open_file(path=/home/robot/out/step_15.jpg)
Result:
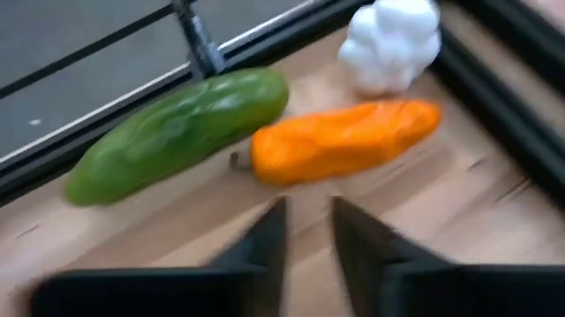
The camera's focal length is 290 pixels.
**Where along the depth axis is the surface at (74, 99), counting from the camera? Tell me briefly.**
Roughly 1.386 m.

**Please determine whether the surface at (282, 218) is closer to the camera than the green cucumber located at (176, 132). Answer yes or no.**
Yes.

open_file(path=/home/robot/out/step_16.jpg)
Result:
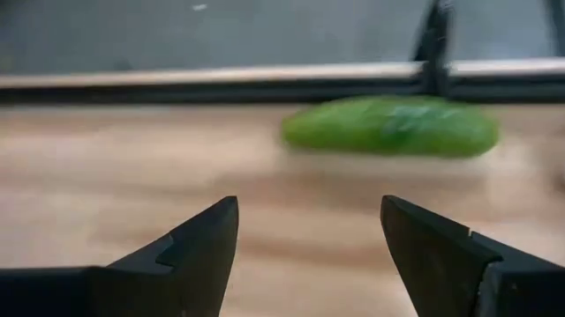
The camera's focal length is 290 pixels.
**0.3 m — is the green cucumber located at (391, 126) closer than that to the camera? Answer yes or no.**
Yes.

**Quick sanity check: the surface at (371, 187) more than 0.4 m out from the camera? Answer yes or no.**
No.

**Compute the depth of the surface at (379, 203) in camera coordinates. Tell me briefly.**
Roughly 0.229 m.

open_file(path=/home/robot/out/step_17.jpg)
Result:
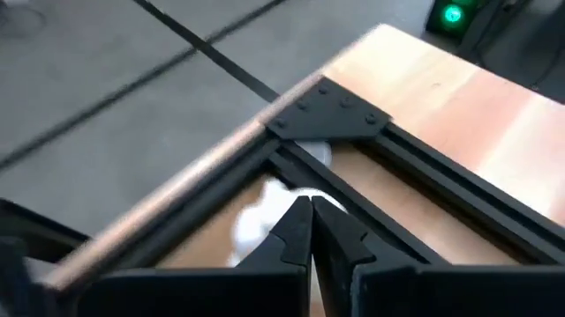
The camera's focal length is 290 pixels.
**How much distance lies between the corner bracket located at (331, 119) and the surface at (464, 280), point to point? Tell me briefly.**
They're about 0.158 m apart.

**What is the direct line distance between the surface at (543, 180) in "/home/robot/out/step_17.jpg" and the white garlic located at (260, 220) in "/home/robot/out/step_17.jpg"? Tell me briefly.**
Just about 0.180 m.

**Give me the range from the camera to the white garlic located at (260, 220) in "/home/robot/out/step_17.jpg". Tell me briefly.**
0.124 m from the camera.

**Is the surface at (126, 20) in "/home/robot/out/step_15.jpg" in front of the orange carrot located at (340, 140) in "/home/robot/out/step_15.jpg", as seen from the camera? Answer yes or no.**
No.

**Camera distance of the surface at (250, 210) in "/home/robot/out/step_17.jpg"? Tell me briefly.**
Roughly 0.133 m.

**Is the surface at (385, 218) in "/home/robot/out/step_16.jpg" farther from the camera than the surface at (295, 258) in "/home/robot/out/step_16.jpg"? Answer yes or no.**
No.

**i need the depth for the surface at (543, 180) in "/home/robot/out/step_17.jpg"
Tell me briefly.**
0.178 m.

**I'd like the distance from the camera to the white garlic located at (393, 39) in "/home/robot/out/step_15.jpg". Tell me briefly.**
Maybe 0.168 m.

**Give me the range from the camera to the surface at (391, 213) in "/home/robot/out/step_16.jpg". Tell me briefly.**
Approximately 0.097 m.

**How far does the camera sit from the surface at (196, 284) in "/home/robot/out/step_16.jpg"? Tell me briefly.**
Roughly 0.068 m from the viewpoint.

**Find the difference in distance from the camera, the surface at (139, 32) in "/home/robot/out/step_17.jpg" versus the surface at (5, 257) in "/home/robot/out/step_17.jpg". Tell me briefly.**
Around 1.645 m, I think.

